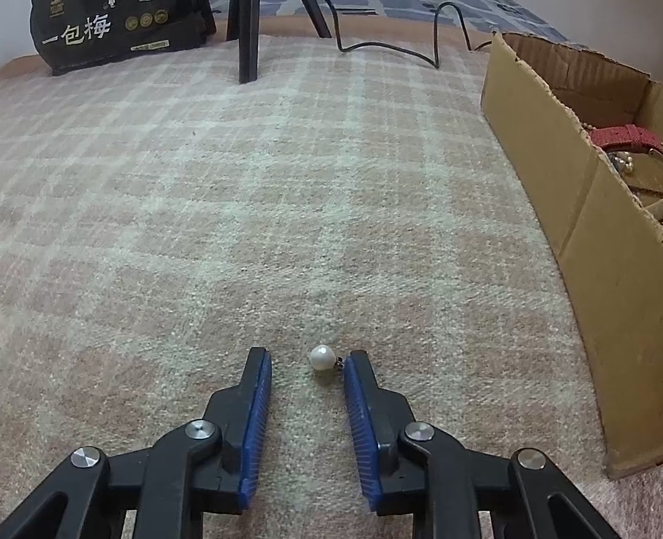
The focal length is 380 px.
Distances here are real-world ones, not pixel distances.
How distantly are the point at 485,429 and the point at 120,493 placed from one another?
0.11m

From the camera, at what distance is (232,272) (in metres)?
0.15

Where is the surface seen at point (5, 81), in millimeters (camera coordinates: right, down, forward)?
(-497, -290, 363)

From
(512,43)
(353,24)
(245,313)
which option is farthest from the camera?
(353,24)

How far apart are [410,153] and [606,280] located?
13.0 cm

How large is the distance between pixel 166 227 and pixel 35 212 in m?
0.10

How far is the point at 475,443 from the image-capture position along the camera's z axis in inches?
4.29

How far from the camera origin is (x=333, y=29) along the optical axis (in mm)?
368

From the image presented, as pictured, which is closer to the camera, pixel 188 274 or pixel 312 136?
pixel 188 274

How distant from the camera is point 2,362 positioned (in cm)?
11.6

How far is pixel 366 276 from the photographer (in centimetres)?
15.1

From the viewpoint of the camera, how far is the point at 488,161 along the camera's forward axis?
0.20 metres

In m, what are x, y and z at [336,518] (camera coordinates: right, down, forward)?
(0.003, 0.074, 0.095)

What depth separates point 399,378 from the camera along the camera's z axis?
12.4 centimetres

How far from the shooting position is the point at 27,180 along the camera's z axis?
198mm

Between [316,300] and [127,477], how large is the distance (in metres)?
0.10

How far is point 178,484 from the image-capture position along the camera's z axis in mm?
59

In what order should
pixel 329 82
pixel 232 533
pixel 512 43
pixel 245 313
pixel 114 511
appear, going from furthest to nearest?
1. pixel 329 82
2. pixel 512 43
3. pixel 245 313
4. pixel 232 533
5. pixel 114 511

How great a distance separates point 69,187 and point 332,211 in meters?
0.17

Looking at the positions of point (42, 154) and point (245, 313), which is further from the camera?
point (42, 154)

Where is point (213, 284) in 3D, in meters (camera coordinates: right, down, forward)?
(-0.047, 0.006, 0.147)

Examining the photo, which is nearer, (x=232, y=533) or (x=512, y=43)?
(x=232, y=533)

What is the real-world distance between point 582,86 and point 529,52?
56mm
